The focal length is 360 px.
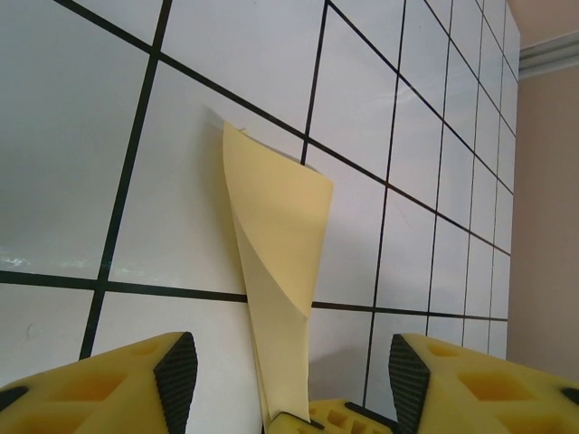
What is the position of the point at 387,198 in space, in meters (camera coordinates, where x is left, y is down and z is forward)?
(-0.082, -0.017, 0.292)

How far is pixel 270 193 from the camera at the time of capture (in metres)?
0.196

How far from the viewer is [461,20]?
16.58 inches

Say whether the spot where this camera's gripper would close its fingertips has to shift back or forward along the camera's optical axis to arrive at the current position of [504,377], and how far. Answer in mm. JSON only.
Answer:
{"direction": "back", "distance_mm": 25}

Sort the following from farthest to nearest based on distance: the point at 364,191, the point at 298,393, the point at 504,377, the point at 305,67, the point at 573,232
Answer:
1. the point at 573,232
2. the point at 364,191
3. the point at 305,67
4. the point at 298,393
5. the point at 504,377

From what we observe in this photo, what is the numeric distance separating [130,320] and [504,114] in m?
0.605

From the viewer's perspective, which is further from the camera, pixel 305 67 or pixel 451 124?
pixel 451 124

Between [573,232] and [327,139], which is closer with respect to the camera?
[327,139]

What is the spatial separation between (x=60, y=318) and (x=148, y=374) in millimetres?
80

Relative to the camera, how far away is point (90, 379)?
0.233 ft

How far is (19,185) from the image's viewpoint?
119 mm

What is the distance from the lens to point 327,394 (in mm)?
234

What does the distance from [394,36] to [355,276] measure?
0.680 ft

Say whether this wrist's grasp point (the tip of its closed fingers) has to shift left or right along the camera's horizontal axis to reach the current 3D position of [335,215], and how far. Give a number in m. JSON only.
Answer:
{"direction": "right", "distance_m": 0.031}

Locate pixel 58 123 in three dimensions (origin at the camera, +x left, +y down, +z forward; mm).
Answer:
(83, -35, 128)

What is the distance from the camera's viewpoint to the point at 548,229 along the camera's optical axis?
0.590 m

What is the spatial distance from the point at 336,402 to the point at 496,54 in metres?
0.548

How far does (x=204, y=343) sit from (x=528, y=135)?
711mm

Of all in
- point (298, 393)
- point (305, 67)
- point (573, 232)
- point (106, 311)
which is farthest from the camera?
point (573, 232)

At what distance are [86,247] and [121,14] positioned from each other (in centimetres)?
9.5

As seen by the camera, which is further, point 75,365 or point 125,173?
point 125,173

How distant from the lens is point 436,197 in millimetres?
362

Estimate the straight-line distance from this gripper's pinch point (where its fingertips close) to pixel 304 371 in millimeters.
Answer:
123

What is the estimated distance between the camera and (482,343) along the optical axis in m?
0.461

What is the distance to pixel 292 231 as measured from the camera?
0.681 feet

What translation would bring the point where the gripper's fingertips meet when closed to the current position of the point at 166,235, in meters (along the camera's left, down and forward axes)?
(0.055, -0.027, 0.063)

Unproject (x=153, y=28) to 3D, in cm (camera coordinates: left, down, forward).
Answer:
(5.8, -8.2, 15.3)
